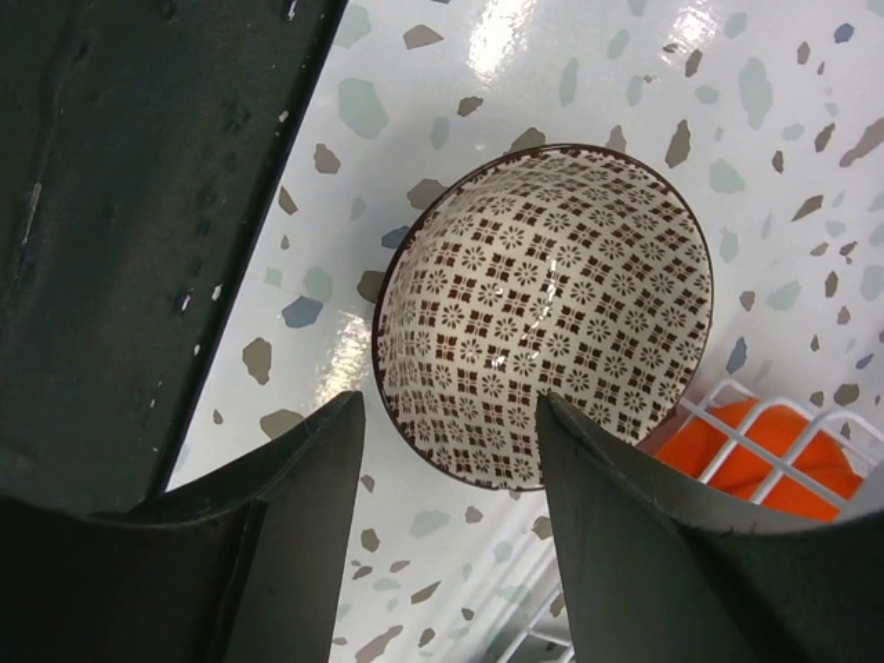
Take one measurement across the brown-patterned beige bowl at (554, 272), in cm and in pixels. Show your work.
Real size ≈ 11.4 cm
Edges: (378, 386), (703, 240)
Size in pixels = √((703 - 378)² + (386 - 240)²) = 356 px
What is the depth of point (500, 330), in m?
0.22
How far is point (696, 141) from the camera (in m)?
0.23
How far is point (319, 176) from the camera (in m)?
0.20
